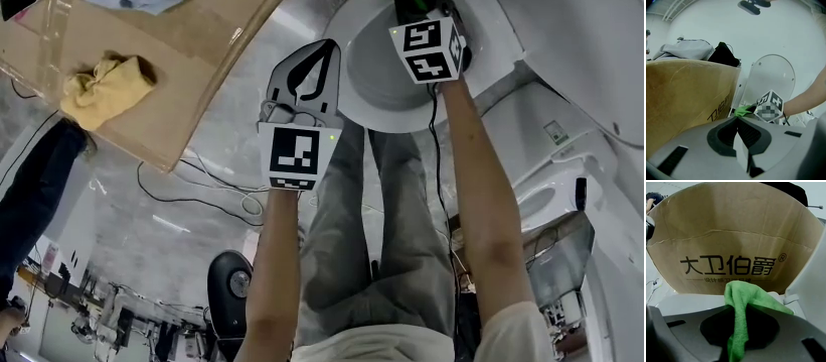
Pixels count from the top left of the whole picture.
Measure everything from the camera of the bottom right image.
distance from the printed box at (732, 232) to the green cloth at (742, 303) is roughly 15.6 centimeters
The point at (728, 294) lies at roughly 10.4 centimeters from the camera.
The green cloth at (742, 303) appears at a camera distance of 9.1 centimeters.
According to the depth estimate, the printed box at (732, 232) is 13.8 centimeters from the camera.
